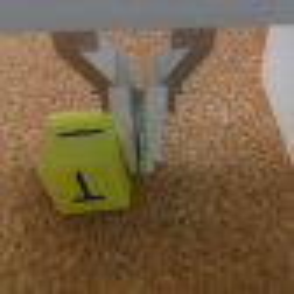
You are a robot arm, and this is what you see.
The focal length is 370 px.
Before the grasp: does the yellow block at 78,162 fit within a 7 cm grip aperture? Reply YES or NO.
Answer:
YES
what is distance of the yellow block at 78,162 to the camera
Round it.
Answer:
Approximately 15 cm.
